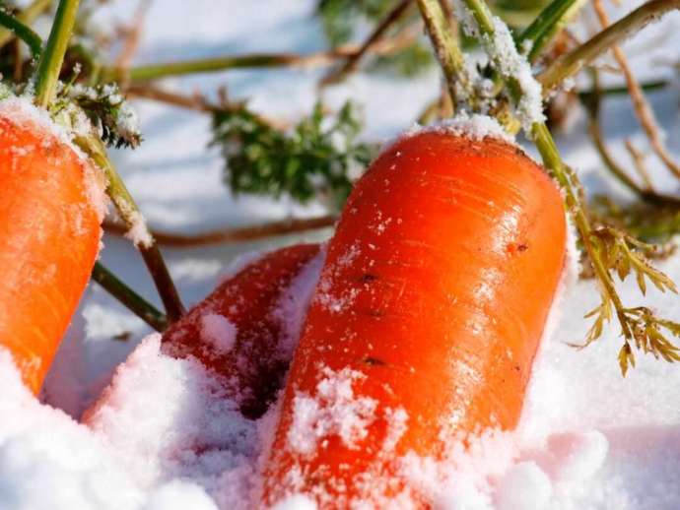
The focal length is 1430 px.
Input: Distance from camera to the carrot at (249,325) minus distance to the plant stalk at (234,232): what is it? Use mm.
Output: -76 millimeters, approximately.
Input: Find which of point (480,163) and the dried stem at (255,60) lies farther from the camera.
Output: The farther one is the dried stem at (255,60).
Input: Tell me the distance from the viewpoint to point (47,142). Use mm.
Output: 285 millimeters, roughly.
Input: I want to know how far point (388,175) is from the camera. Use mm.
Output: About 297 millimeters.
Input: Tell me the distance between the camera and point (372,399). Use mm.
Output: 276 millimeters, roughly.
